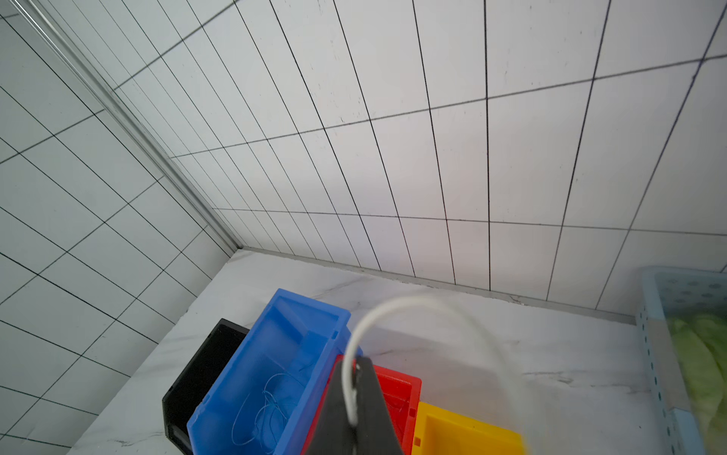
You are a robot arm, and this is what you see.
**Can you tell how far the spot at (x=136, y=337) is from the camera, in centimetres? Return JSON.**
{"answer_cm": 64.2}

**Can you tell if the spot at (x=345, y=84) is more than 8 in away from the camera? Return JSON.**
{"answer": true}

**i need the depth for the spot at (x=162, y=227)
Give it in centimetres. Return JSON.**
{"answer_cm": 67.7}

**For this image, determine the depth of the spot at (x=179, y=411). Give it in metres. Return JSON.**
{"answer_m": 0.434}

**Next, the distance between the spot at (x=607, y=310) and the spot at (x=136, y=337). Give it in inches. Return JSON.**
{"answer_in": 37.8}

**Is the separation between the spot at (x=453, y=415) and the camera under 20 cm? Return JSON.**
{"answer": false}

